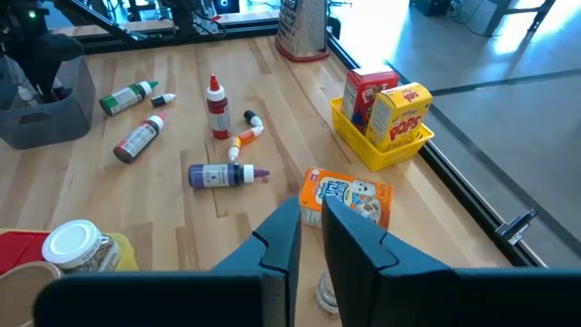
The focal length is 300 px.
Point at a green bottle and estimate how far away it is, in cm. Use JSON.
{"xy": [118, 101], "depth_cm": 56.2}
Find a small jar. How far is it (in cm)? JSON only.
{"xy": [79, 249], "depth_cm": 26.8}
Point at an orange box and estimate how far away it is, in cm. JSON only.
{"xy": [364, 194], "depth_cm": 40.1}
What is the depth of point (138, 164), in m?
0.484
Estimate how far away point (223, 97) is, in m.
0.477
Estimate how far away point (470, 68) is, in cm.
246.5
